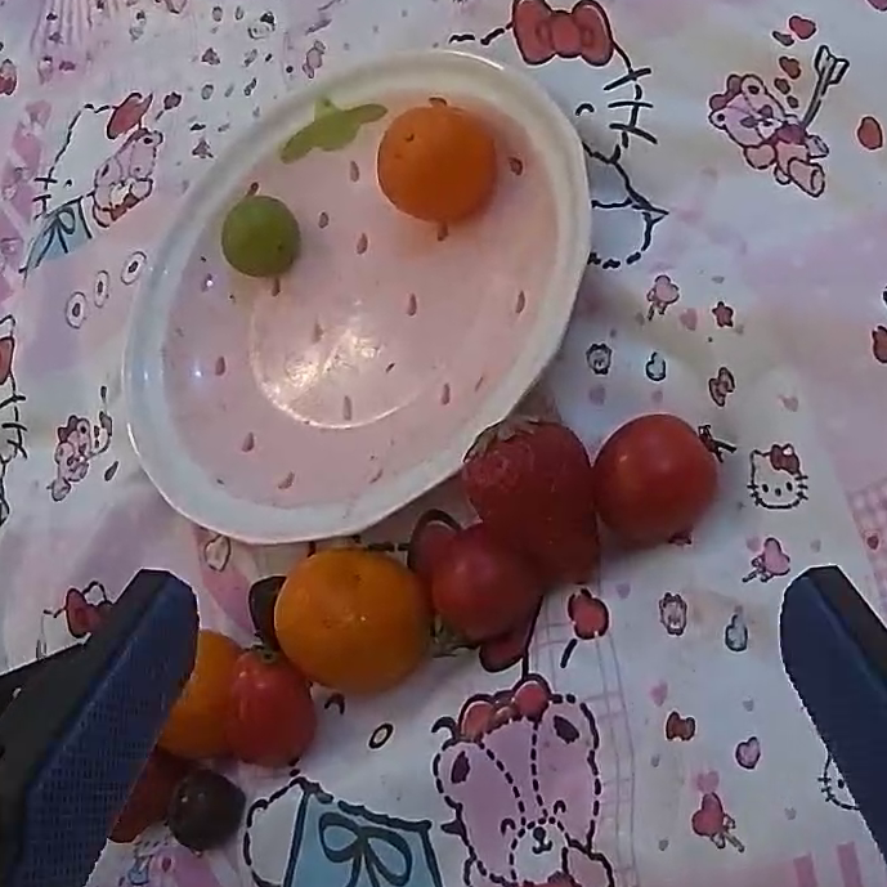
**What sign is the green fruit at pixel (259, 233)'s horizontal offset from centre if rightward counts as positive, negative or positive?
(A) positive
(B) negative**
B

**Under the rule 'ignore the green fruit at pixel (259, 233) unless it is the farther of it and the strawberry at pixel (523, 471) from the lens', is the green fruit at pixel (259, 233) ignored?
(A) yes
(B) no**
B

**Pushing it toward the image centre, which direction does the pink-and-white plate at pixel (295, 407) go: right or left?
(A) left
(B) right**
B

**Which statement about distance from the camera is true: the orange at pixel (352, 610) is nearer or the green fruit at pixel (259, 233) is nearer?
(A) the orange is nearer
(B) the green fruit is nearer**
A

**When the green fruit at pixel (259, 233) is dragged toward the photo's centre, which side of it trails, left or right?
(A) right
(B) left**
B

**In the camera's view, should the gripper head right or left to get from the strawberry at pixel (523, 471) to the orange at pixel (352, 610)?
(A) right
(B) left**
B

